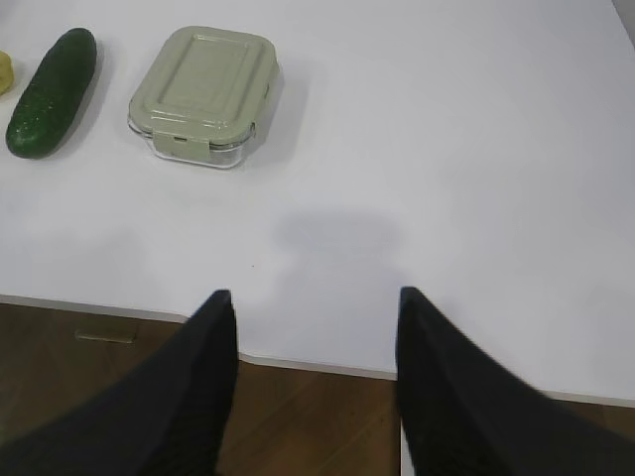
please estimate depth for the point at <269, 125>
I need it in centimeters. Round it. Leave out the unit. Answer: 48
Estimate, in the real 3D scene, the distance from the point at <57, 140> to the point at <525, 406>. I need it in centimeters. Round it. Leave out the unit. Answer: 45
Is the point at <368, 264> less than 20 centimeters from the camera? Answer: No
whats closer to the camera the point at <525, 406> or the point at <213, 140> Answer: point at <525, 406>
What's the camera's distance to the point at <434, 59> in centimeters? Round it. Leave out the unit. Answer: 56
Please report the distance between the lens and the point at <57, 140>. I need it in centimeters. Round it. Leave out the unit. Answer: 43
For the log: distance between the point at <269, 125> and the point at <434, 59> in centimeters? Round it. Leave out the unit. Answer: 22
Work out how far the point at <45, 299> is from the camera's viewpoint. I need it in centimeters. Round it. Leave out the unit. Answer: 36
